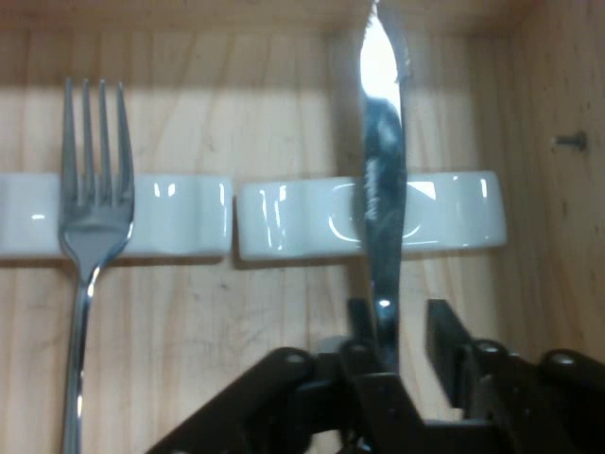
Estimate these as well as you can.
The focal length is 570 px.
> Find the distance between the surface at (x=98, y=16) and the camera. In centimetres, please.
It's about 24.3 cm away.
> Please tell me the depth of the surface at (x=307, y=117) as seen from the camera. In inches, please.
I'd say 10.1 in.
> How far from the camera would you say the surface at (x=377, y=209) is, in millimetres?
The depth is 236 mm.
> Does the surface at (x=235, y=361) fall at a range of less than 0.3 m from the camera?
Yes.
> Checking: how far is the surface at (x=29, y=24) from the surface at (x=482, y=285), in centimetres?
22.4 cm or so.
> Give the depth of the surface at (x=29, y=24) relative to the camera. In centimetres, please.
I'd say 24.6 cm.
